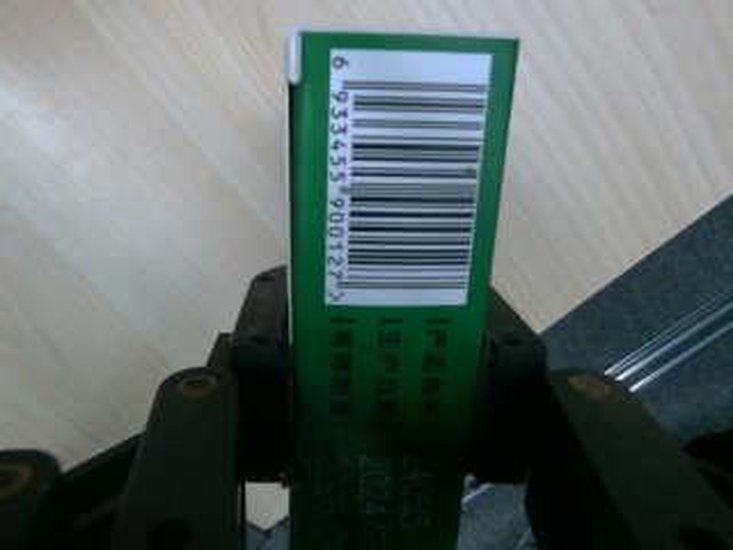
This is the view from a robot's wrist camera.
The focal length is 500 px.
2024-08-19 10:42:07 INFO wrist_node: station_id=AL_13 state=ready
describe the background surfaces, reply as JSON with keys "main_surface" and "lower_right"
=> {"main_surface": "pale wood-grain surface", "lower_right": "dark grey textured surface with a shiny strip"}
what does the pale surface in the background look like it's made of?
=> Light wood or wood laminate
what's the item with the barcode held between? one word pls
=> Jaws
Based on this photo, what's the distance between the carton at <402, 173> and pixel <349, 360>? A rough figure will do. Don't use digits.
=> Thirty millimetres.
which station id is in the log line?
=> AL_13
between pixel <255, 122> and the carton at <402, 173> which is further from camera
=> Pixel <255, 122>.
